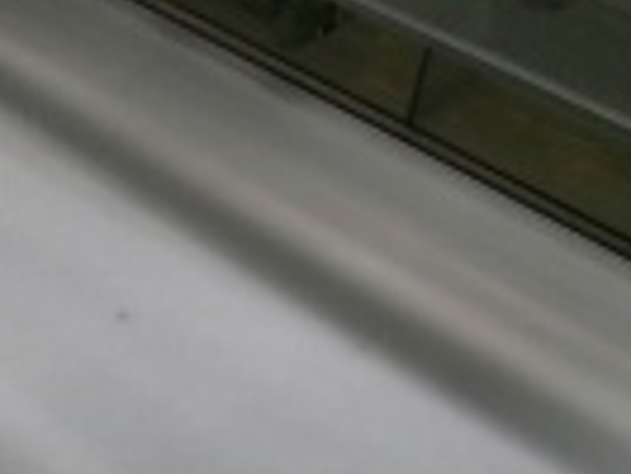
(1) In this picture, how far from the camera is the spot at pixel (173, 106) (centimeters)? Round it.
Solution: 20 centimeters
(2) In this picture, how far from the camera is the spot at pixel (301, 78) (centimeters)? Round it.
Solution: 21 centimeters
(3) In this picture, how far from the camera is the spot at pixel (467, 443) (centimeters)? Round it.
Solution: 15 centimeters
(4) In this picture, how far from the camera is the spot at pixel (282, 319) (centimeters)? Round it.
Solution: 16 centimeters
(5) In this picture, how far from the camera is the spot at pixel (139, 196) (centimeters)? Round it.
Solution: 18 centimeters
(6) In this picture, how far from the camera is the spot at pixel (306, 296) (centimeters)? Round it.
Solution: 17 centimeters
